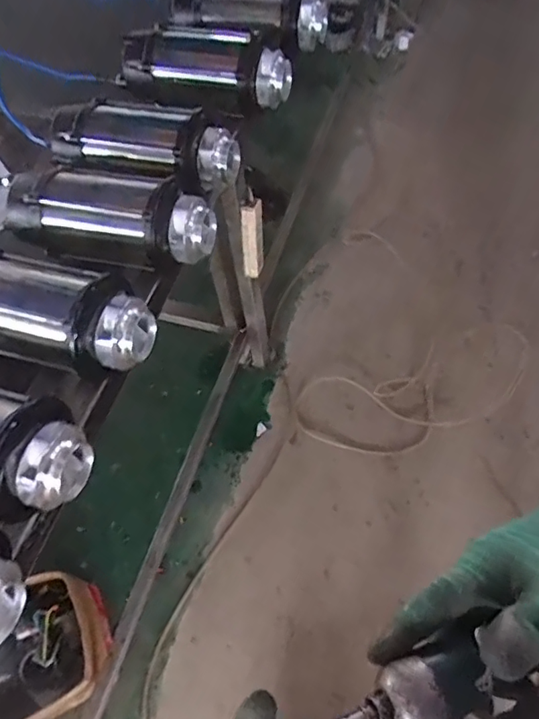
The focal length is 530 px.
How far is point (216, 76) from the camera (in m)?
0.960
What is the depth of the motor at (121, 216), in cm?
81.0
